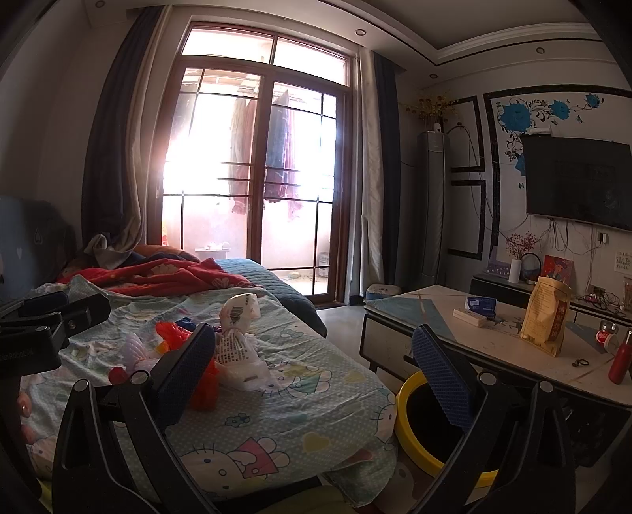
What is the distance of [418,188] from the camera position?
224.0cm

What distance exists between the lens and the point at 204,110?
1511mm

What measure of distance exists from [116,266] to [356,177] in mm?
1988

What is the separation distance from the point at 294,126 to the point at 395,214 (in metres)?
1.227

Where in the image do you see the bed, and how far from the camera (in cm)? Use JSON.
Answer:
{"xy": [300, 418], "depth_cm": 23.7}

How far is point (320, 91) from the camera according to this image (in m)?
1.940

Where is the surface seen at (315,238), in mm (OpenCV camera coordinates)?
(8, -198, 2223)

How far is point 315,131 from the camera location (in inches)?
80.01

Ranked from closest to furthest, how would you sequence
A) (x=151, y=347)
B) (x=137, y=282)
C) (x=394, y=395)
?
(x=394, y=395) → (x=151, y=347) → (x=137, y=282)

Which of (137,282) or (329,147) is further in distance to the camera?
(329,147)

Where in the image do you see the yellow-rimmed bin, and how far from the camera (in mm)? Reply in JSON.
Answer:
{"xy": [410, 442], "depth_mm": 226}

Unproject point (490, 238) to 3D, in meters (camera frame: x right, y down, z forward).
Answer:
(1.717, -0.211, 1.903)

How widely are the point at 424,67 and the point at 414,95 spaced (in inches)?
16.32

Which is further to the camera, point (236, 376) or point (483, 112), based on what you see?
point (483, 112)

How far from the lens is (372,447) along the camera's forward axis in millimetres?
237

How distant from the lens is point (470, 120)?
6.214 feet

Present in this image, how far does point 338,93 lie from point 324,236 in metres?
1.489

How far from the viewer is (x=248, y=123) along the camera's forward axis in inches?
67.76

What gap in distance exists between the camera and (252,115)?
1724 mm
